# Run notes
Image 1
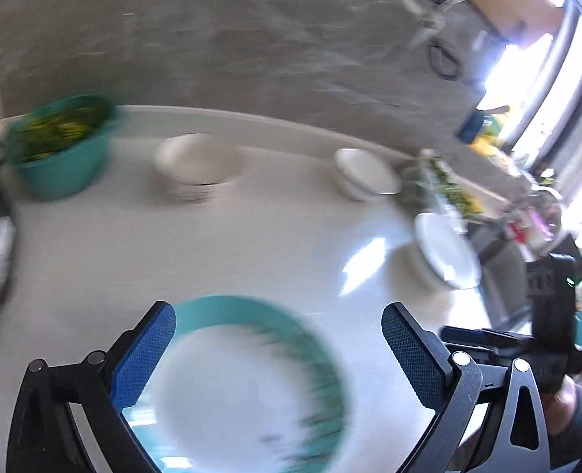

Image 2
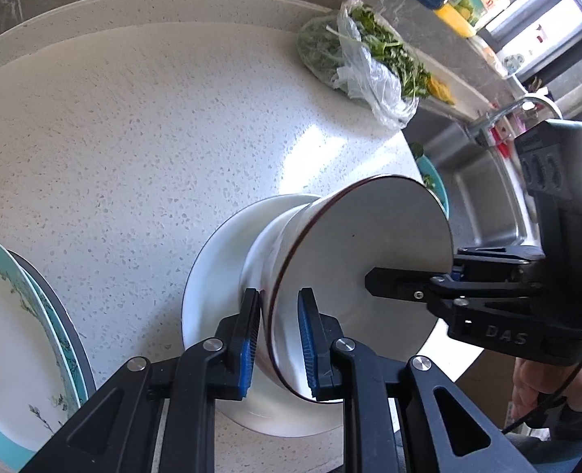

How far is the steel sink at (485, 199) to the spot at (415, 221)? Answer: 99cm
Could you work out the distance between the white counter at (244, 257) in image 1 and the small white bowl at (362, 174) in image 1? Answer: 25cm
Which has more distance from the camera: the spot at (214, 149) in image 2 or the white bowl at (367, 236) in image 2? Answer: The spot at (214, 149) in image 2
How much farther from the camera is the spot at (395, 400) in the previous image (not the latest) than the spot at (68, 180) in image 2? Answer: 4cm
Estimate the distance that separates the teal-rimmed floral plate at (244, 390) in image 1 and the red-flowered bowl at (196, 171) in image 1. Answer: 27cm
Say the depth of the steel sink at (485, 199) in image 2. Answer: 80cm
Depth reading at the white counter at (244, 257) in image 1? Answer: 27cm
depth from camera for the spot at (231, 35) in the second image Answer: 29cm
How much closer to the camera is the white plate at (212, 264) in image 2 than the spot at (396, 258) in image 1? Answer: 21cm
